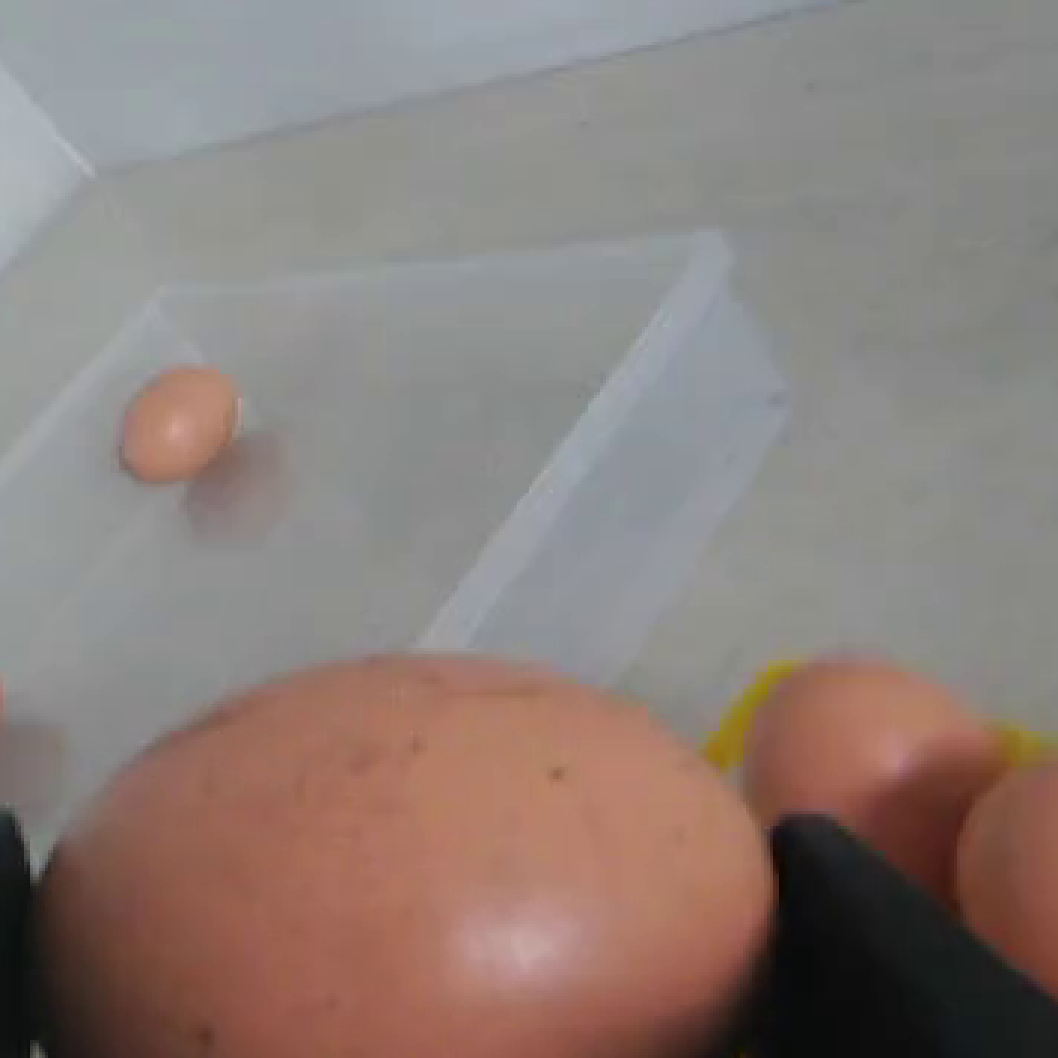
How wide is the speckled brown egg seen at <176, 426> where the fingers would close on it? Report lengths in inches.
1.5 in
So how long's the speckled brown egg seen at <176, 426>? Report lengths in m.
0.058 m
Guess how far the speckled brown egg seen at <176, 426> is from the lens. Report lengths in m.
0.583 m
